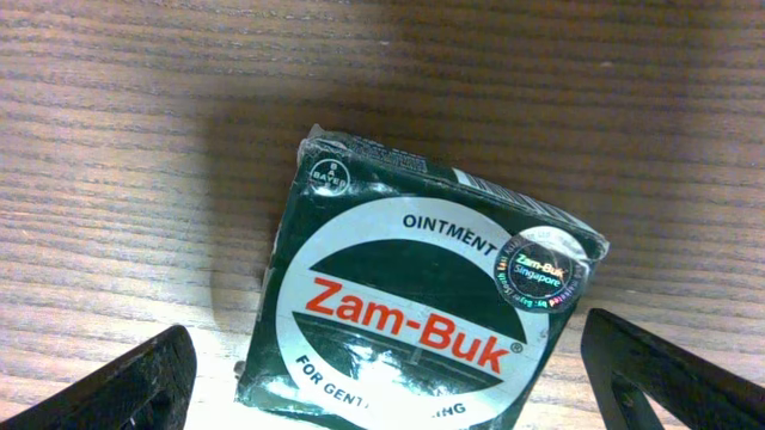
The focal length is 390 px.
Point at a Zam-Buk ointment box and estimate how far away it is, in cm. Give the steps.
Location: (417, 298)
Endpoints: (271, 262), (555, 343)
Span in the image = sqrt((555 - 271)^2 + (343 - 262)^2) = 295 px
Actual span: about 6.6 cm
Depth = focal length * actual span / span in the image = 390 * 6.6 / 295 = 8.7 cm
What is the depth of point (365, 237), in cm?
8.3
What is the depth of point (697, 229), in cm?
9.8
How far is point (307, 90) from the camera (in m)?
0.094
